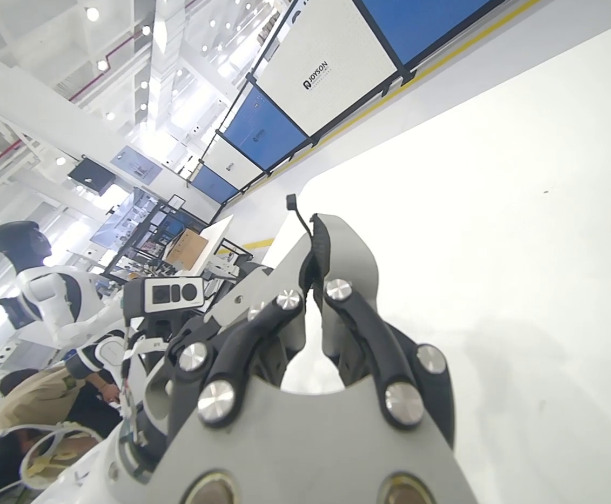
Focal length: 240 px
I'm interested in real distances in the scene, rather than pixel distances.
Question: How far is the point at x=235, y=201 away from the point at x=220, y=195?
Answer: 0.34 metres

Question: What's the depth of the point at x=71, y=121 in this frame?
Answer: 3.54 metres

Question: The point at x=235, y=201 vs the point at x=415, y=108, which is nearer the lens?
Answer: the point at x=415, y=108

